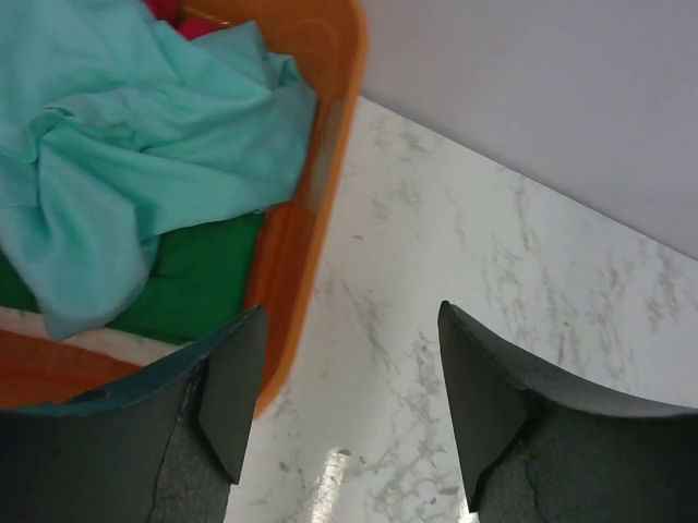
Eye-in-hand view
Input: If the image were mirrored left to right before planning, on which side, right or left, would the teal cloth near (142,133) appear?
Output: Right.
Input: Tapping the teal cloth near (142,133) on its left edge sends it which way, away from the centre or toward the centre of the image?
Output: Toward the centre.
